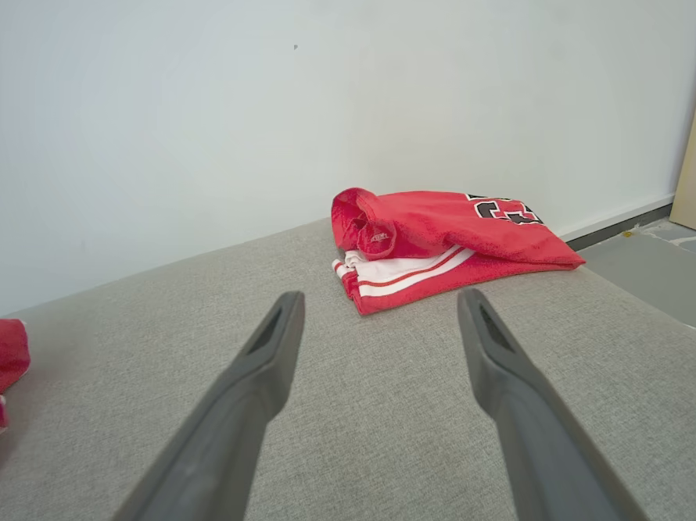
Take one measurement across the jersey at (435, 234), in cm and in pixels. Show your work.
Physical size ≈ 20.6 cm
Endpoints: (340, 255), (534, 213)
Apparent size = √((534 − 340)² + (255 − 213)²) = 198 px
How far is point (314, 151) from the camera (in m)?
0.634
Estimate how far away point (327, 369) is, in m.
0.253
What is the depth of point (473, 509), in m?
0.176
